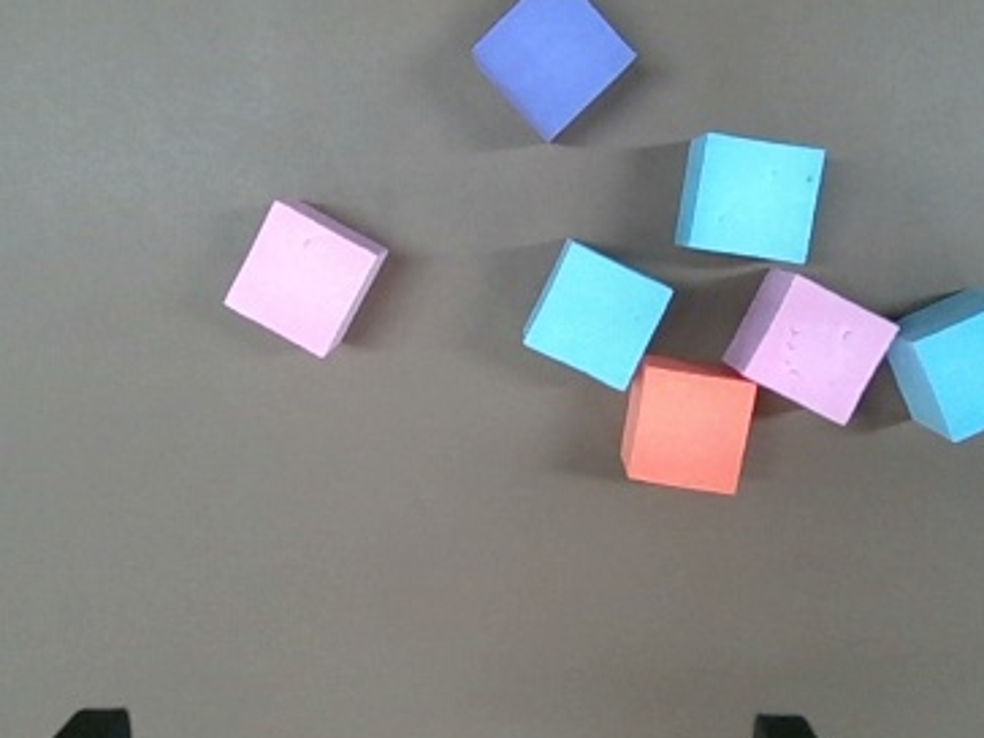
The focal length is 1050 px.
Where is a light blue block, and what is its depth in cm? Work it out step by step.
Position in the image: (597, 313)
Edges: (545, 291), (648, 340)
Apparent size = √((648 − 545)² + (340 − 291)²) = 114 px
Actual size ≈ 6.0 cm
Depth = focal length × actual size / apparent size = 1050 × 6.0 / 114 = 55.3 cm
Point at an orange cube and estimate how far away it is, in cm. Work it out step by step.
Position in the image: (689, 413)
Edges: (676, 487), (697, 364)
Apparent size = √((697 − 676)² + (487 − 364)²) = 125 px
Actual size ≈ 6.8 cm
Depth = focal length × actual size / apparent size = 1050 × 6.8 / 125 = 57.1 cm
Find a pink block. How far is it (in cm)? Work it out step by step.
Position in the image: (310, 269)
Edges: (275, 331), (334, 221)
Apparent size = √((334 − 275)² + (331 − 221)²) = 125 px
Actual size ≈ 6.6 cm
Depth = focal length × actual size / apparent size = 1050 × 6.6 / 125 = 55.4 cm
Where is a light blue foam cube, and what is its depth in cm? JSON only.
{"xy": [966, 354], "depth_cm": 55.3}
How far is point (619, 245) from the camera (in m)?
0.61
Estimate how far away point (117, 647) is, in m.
0.65
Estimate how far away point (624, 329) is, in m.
0.55
